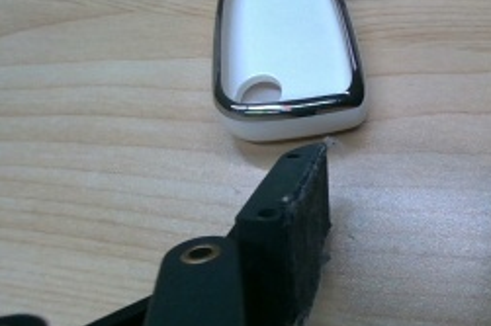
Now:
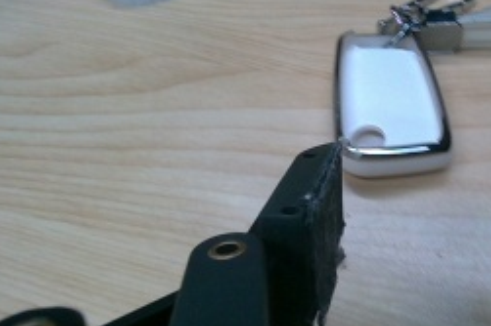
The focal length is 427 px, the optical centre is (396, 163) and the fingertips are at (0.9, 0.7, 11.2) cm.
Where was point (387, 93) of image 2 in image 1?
[287, 36]
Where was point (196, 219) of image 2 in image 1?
[37, 207]
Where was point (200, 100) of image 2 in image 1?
[49, 51]
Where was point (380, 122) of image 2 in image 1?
[276, 71]
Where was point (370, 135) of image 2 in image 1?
[264, 88]
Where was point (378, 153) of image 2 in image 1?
[273, 110]
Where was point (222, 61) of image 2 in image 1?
[81, 1]
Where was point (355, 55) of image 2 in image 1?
out of view
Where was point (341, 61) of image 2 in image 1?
out of view
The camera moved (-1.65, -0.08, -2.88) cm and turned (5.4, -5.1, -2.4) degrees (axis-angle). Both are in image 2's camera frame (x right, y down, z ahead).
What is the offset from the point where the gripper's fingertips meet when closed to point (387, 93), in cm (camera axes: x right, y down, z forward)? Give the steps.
Same point in image 1: (287, 36)
Lens distortion: small
Corrected for the turn = (287, 36) rotated by (-5.4, 5.1, 2.4) degrees = (333, 77)
Shift in x = 333 - 387 = -54 px
Pixels from centre = 333 - 396 = -63 px
Depth = (focal length · move right - pixels from centre · move ahead) / shift = (427 · (-1.65) - (-63) · (-2.88)) / (-54) = (-704.55 - 181.44) / (-54) = -885.99 / (-54) = 16.4 cm
Right of the camera = (x - centre x) · depth / focal length = (387 - 396) · 16.4 / 427 = -0.3 cm
Down from the camera = (y - centre y) · depth / focal length = (93 - 163) · 16.4 / 427 = -2.7 cm
From the fingertips = (right, down, depth) - fingertips = (-0.3, -2.7, 16.4) - (0.9, 0.7, 11.2) = (-1.2, -3.4, 5.2) cm
Between the fingers? no
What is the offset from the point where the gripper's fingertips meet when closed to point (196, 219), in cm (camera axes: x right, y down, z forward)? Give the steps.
Same point in image 1: (37, 207)
Lens distortion: small
Corrected for the turn = (37, 207) rotated by (-5.4, 5.1, 2.4) degrees = (92, 230)
Shift in x = 92 - 196 = -104 px
Pixels from centre = 92 - 396 = -304 px
Depth = (focal length · move right - pixels from centre · move ahead) / shift = (427 · (-1.65) - (-304) · (-2.88)) / (-104) = (-704.55 - 875.52) / (-104) = -1580.07 / (-104) = 15.2 cm
Right of the camera = (x - centre x) · depth / focal length = (196 - 396) · 15.2 / 427 = -7.1 cm
Down from the camera = (y - centre y) · depth / focal length = (219 - 163) · 15.2 / 427 = 2.0 cm
From the fingertips = (right, down, depth) - fingertips = (-7.1, 2.0, 15.2) - (0.9, 0.7, 11.2) = (-8.0, 1.3, 4.0) cm
Between the fingers? no
